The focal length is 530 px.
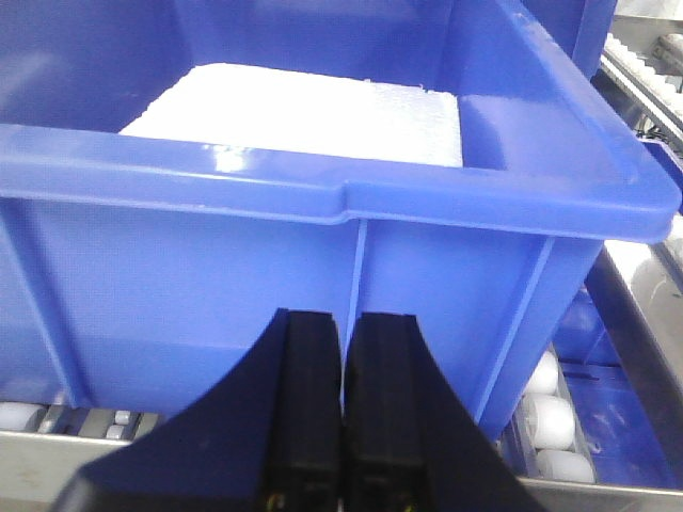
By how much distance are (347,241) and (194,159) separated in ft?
0.210

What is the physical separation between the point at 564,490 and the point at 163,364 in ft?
0.676

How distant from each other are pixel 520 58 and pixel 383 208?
0.196 m

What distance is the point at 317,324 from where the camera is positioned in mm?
107

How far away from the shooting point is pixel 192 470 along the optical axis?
0.062 metres

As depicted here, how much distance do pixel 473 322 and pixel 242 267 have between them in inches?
4.02

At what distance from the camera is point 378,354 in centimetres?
9.6

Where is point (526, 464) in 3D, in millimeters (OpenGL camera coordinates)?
(99, -117, -267)

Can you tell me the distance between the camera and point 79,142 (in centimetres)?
17.7

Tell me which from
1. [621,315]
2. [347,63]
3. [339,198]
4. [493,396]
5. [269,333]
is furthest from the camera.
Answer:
[347,63]

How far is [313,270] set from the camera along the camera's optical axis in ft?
0.694

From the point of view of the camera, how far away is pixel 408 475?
72 mm

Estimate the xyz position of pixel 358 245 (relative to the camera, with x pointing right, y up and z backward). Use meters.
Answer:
(0.010, -0.005, -0.190)

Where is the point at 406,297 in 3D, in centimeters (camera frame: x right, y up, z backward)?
(3.3, -2.8, -22.5)

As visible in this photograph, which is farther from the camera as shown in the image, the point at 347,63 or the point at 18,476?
the point at 347,63

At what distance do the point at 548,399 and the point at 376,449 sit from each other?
0.273 m

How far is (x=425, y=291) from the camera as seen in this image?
0.723 ft

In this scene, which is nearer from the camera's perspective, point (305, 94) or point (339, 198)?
point (339, 198)

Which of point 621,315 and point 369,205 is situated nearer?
point 369,205

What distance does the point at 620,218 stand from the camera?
17.1 cm

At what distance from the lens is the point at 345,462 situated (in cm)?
7.6

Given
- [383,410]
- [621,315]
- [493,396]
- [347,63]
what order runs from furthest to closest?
[347,63] → [621,315] → [493,396] → [383,410]

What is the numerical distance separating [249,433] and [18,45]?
351 millimetres
